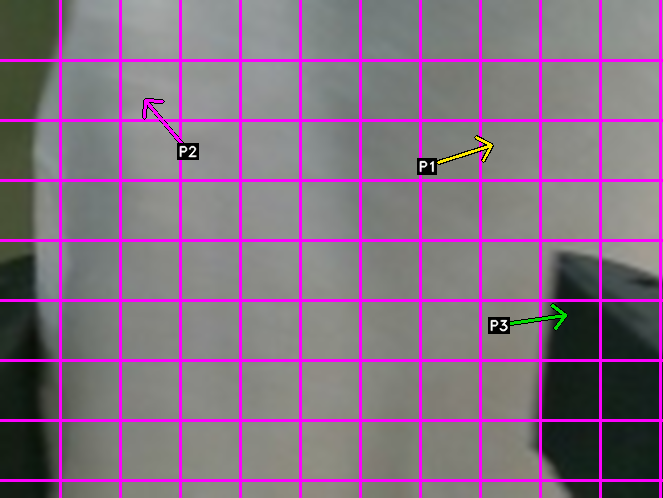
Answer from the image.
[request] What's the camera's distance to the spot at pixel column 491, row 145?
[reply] 5.8 inches
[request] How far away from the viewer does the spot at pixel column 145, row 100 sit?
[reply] 3.5 inches
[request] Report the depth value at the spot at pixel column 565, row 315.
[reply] 4.3 inches
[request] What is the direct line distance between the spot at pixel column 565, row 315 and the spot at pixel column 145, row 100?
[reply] 2.2 inches
